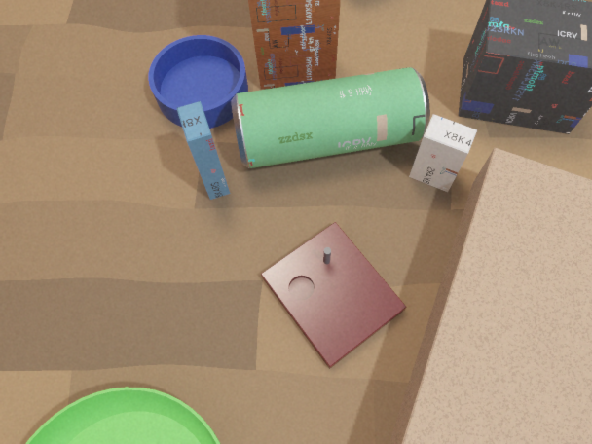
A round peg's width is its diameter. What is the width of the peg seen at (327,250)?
5 mm.
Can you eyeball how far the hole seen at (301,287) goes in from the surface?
5 mm.
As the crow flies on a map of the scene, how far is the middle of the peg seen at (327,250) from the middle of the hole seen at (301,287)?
25 mm.
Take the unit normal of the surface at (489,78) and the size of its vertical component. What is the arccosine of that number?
90°.
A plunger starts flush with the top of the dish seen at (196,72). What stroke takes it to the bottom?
20 mm.
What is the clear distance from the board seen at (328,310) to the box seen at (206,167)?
66 mm.
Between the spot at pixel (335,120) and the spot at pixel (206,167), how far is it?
91 mm.
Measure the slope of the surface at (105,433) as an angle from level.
0°.
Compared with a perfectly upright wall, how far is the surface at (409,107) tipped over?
53°.
